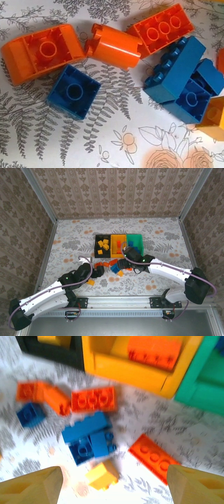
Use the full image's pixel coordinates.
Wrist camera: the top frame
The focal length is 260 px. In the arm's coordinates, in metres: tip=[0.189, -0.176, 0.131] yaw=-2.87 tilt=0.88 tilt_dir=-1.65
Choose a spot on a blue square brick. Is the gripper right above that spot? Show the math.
Blue square brick: at (73, 91)
Where the gripper would land: (47, 143)
Offset right in the picture ≈ 0.015 m
Offset up in the picture ≈ 0.038 m
Picture right, in the arm's axes = (cos(yaw), sin(yaw)) = (cos(-2.87), sin(-2.87)) = (-0.963, -0.268)
Picture up, in the arm's axes = (-sin(yaw), cos(yaw)) = (0.268, -0.963)
Move = offset right · picture right + offset up · picture up = 0.015 · (-0.963, -0.268) + 0.038 · (0.268, -0.963) = (-0.004, -0.041) m
New position = tip + move = (0.189, -0.176) + (-0.004, -0.041) = (0.185, -0.217) m
Length of the move = √((-0.004)² + (-0.041)²) = 0.041 m
Lined up (within 0.02 m)? 0.041 ≥ 0.02, so no
